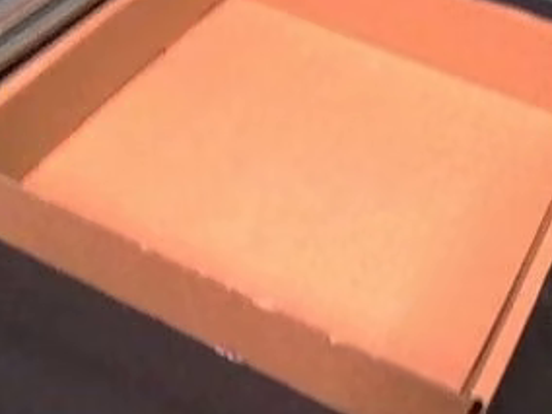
- direct distance pixel <502, 47>–pixel <374, 333> (m): 0.161
- nearest to cam (pixel <166, 152>|pixel <55, 226>): pixel <55, 226>
- estimated depth of pixel <517, 220> (m): 0.308
